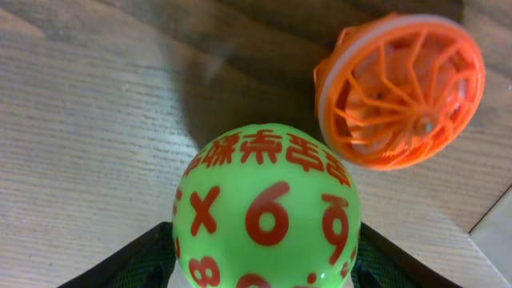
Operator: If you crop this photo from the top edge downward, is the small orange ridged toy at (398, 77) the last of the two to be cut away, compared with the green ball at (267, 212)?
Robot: no
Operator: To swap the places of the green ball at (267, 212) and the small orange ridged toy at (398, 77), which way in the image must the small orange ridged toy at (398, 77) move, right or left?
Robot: left
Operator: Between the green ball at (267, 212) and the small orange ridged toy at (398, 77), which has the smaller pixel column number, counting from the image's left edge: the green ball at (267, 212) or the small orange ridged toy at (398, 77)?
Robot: the green ball
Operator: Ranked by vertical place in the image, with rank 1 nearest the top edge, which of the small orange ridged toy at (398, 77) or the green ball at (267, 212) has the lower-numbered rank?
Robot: the small orange ridged toy
